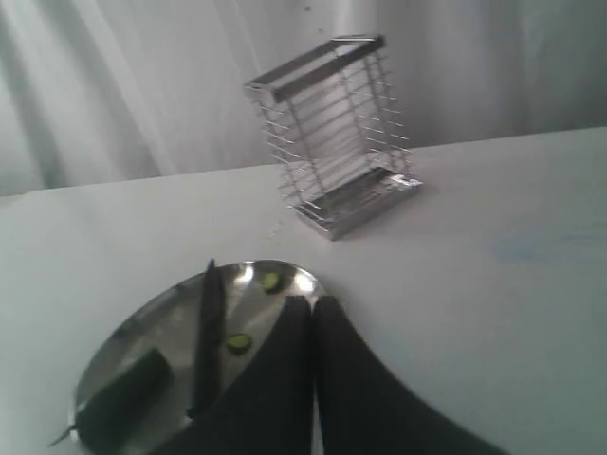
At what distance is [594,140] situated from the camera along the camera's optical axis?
0.61m

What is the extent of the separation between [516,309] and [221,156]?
74.6cm

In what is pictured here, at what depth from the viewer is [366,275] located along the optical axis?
506mm

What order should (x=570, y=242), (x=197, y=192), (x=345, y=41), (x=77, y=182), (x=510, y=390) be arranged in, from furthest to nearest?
(x=77, y=182), (x=197, y=192), (x=345, y=41), (x=570, y=242), (x=510, y=390)

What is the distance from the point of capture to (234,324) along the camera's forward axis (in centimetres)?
49.4

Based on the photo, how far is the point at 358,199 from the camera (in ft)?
2.14

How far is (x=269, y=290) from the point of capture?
523 mm

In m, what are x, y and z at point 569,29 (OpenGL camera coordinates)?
(0.371, 0.246, -0.654)

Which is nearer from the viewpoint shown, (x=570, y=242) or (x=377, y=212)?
(x=570, y=242)

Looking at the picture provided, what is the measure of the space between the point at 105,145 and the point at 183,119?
249 mm

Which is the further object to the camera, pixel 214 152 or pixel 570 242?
pixel 214 152

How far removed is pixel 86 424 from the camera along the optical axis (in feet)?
1.35

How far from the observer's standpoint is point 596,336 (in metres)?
0.36

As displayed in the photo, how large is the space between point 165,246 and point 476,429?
0.51 metres

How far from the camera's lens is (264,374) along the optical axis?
8.1 centimetres

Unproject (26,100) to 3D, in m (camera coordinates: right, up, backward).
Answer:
(-0.666, 0.257, -1.140)

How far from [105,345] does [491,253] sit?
41.3 centimetres

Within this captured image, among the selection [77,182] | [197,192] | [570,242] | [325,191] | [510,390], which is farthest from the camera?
[77,182]

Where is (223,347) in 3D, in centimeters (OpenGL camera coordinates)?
(-7.8, -14.0, -46.8)

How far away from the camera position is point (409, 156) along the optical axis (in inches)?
28.70

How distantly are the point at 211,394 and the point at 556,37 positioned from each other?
2.122 ft

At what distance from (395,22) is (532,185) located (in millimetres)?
340

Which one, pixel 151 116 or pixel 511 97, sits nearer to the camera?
pixel 511 97
